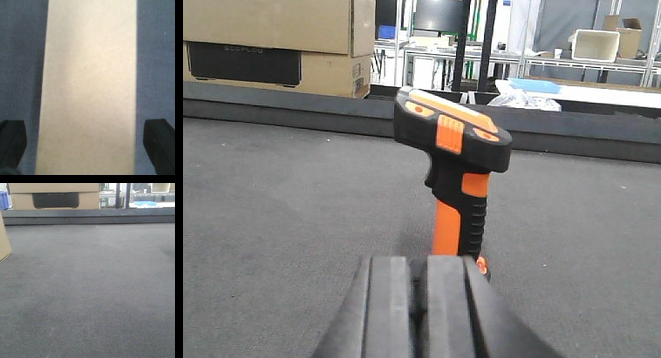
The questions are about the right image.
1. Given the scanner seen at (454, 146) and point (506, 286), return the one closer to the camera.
The scanner seen at (454, 146), by the look of it.
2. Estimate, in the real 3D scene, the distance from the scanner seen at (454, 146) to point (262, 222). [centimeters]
30 centimeters
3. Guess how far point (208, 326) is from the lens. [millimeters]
About 349 millimeters.
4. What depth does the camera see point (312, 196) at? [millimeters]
It's 607 millimeters away.
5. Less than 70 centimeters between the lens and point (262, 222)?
yes
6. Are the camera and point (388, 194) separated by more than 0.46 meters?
yes
